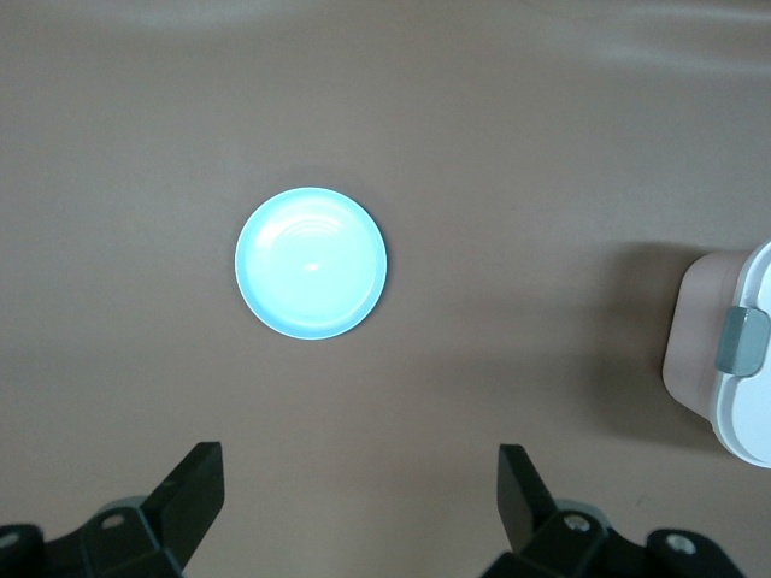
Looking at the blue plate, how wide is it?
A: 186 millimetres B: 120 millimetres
A
